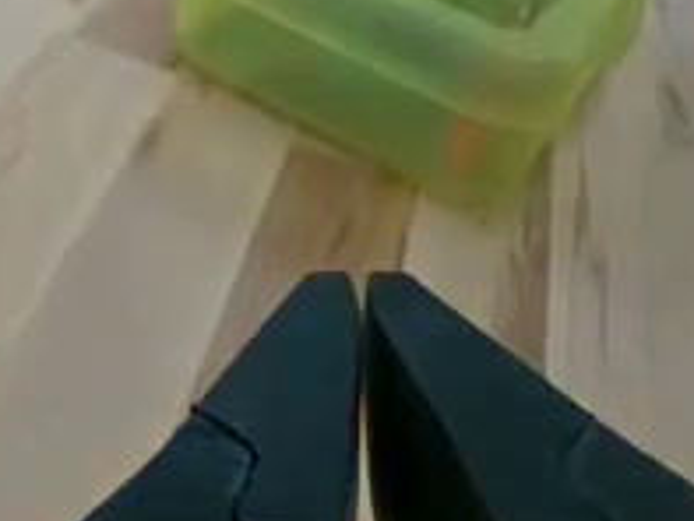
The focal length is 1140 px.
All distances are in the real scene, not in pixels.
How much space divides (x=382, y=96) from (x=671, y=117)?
14.2cm

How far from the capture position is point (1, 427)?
0.830ft

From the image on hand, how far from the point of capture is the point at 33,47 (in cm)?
36.3

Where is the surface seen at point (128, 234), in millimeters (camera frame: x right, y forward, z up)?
(-60, 311, 7)

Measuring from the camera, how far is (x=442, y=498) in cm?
7.7

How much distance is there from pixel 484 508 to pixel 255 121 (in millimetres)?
308

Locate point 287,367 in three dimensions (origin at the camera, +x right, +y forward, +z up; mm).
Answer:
(-5, 85, -8)

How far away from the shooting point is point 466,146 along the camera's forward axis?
357mm

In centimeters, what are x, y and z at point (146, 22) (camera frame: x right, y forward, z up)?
(-7.1, 39.3, 8.4)

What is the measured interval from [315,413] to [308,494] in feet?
0.04

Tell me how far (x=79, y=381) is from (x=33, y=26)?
154 millimetres

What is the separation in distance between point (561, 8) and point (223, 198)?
0.13m

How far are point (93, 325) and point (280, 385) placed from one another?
0.686 ft

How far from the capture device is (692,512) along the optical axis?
0.217 ft

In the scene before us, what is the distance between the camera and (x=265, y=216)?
33.4cm

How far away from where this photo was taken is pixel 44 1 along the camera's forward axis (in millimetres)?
384

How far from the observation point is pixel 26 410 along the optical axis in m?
0.26

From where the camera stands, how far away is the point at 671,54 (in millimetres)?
494
